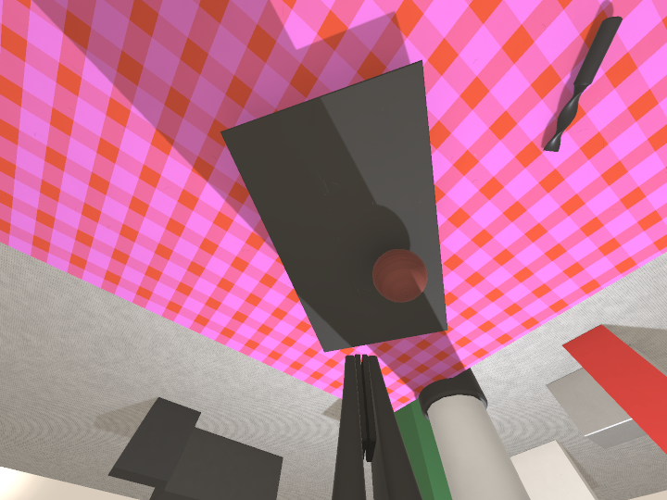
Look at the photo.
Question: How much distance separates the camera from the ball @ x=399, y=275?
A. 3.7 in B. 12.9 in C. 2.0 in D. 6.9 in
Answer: D. 6.9 in

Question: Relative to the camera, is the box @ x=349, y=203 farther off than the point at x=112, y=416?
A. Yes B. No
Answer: B. No

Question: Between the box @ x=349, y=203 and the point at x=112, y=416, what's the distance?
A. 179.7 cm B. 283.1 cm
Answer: B. 283.1 cm

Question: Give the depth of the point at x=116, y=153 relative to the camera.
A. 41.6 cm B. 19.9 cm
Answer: B. 19.9 cm

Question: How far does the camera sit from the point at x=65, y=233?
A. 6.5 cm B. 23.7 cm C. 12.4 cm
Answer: B. 23.7 cm

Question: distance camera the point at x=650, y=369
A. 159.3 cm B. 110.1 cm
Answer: B. 110.1 cm

